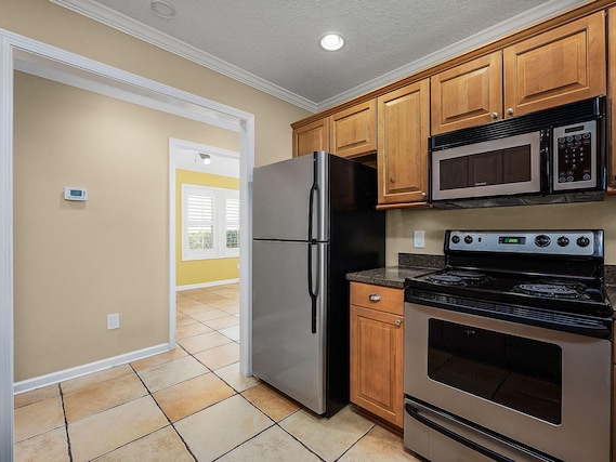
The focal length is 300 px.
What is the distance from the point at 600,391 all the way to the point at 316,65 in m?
2.58

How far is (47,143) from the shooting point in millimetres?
2543

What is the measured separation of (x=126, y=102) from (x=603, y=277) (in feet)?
12.8

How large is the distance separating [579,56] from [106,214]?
357cm

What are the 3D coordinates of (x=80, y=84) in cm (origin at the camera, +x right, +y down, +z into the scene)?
(-196, -126, 269)

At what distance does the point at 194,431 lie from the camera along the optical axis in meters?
1.90

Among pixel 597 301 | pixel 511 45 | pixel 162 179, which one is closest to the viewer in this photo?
pixel 597 301

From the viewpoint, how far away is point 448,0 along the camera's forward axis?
1706 millimetres

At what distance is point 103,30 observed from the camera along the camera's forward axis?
1.91 meters

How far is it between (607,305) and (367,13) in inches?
76.6

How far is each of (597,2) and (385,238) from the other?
1.76 meters

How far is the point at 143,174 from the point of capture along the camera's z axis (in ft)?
10.1

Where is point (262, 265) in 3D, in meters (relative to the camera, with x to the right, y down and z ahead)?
(-0.35, 0.27, 2.38)

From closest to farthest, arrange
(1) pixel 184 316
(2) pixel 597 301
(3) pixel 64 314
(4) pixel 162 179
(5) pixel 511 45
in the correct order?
(2) pixel 597 301 < (5) pixel 511 45 < (3) pixel 64 314 < (4) pixel 162 179 < (1) pixel 184 316

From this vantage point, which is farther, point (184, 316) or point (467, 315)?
point (184, 316)

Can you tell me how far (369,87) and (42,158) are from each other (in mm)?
2800

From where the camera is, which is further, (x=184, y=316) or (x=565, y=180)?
(x=184, y=316)

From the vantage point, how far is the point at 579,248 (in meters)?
1.53

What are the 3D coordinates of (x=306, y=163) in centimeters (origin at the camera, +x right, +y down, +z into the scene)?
(0, -45, 201)

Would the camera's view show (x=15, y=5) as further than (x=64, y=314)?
No

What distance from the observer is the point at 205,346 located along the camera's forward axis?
129 inches

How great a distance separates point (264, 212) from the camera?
7.73 ft

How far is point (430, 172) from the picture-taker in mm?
1921
